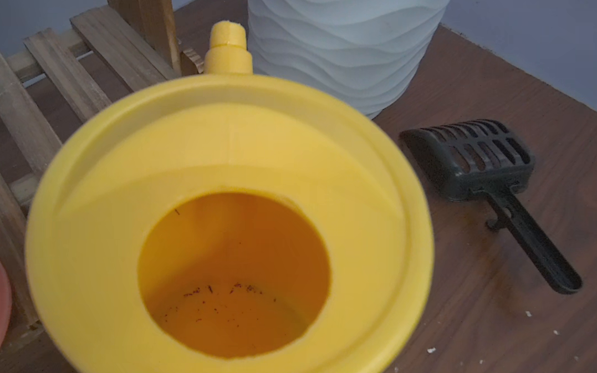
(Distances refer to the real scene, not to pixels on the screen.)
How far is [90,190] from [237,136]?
0.133 ft

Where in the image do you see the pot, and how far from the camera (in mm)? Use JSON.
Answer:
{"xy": [350, 18], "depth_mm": 362}

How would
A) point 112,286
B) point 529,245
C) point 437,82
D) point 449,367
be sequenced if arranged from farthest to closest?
1. point 437,82
2. point 529,245
3. point 449,367
4. point 112,286

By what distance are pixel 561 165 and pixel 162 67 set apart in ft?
1.48

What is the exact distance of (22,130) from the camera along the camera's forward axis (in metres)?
0.22

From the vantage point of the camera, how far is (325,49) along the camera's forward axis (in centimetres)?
38.4

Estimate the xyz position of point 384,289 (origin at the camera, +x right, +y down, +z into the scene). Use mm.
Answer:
(19, 23, 89)

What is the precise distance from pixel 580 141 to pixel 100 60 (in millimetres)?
534

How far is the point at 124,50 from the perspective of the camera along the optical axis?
0.912 feet

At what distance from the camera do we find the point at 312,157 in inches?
4.07

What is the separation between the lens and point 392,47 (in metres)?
0.39

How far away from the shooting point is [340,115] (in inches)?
4.30

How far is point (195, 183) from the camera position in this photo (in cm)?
9.6

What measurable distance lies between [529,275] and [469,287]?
61 mm

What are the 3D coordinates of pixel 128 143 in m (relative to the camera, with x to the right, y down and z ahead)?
(-0.044, -0.011, 0.091)

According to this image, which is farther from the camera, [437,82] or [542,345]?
[437,82]

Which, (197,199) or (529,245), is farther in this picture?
(529,245)

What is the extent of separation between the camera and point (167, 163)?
95 millimetres
